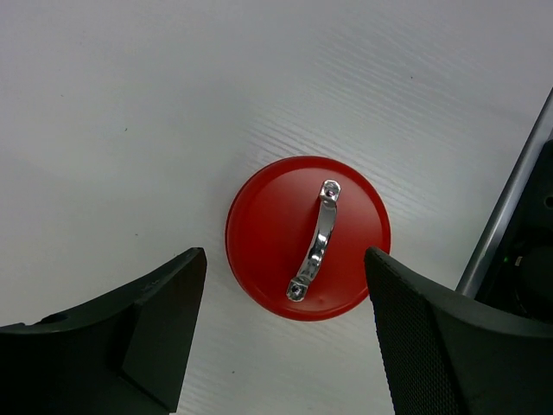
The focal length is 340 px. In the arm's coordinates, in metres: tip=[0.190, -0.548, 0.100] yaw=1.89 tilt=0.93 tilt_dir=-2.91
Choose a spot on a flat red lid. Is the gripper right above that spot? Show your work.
Flat red lid: pixel (268, 233)
Where the gripper would land: (274, 244)
Gap right in the image ≈ -0.003 m
Gap up in the image ≈ 0.006 m
Image right, in the arm's axes = (cos(yaw), sin(yaw)) = (cos(1.89), sin(1.89)) = (-0.314, 0.949)
Image up, in the arm's axes = (-sin(yaw), cos(yaw)) = (-0.949, -0.314)
Move = gap right · image right + gap up · image up = -0.003 · (-0.314, 0.949) + 0.006 · (-0.949, -0.314) = (-0.005, -0.005) m
Target = tip + move = (0.190, -0.548) + (-0.005, -0.005) = (0.185, -0.553) m
Length of the move = √((-0.005)² + (-0.005)²) = 0.007 m
Lined up (within 0.02 m)? 0.007 < 0.02, so yes
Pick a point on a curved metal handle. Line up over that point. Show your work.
Curved metal handle: pixel (314, 239)
Where the gripper would land: (274, 244)
Gap right in the image ≈ 0.023 m
Gap up in the image ≈ 0.003 m
Image right, in the arm's axes = (cos(yaw), sin(yaw)) = (cos(1.89), sin(1.89)) = (-0.314, 0.949)
Image up, in the arm's axes = (-sin(yaw), cos(yaw)) = (-0.949, -0.314)
Move = gap right · image right + gap up · image up = 0.023 · (-0.314, 0.949) + 0.003 · (-0.949, -0.314) = (-0.010, 0.021) m
Target = tip + move = (0.190, -0.548) + (-0.010, 0.021) = (0.180, -0.527) m
Length of the move = √((-0.010)² + 0.021²) = 0.023 m
Lined up before moving (within 0.02 m)? 0.023 ≥ 0.02, so no
